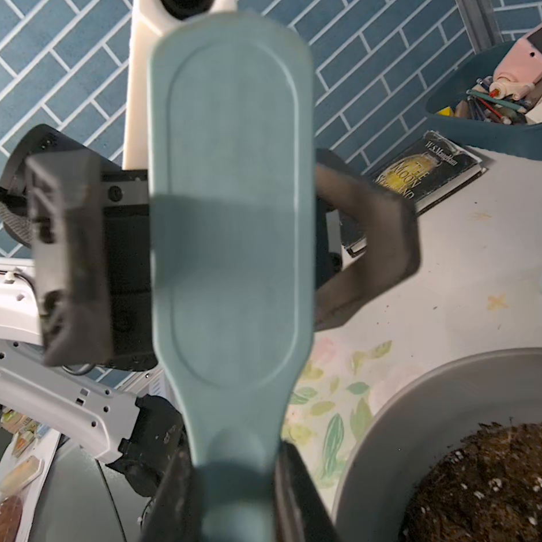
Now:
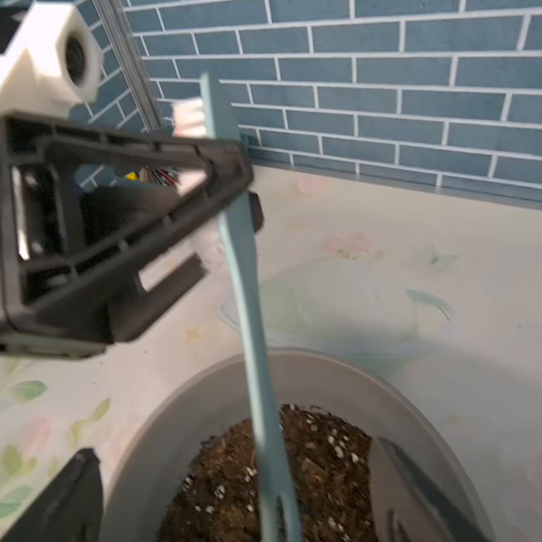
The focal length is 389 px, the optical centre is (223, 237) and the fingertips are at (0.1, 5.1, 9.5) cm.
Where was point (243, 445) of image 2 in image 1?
[536, 449]
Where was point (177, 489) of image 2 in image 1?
[444, 457]
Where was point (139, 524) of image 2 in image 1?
[395, 472]
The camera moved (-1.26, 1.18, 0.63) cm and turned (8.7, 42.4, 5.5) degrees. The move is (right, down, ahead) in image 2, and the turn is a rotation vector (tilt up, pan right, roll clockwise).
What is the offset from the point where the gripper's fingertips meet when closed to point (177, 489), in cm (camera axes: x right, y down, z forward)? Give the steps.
Same point in image 1: (444, 457)
Lens distortion: small, but non-square pixels can throw off triangulation
Depth ≈ 27.6 cm
Right of the camera ≈ -3.3 cm
Down from the camera ≈ 16.6 cm
Offset = (right, down, depth) - fingertips = (-3.3, 16.6, 27.6) - (0.1, 5.1, 9.5) = (-3.4, 11.5, 18.1) cm
Would the fingertips close on that exact spot? no
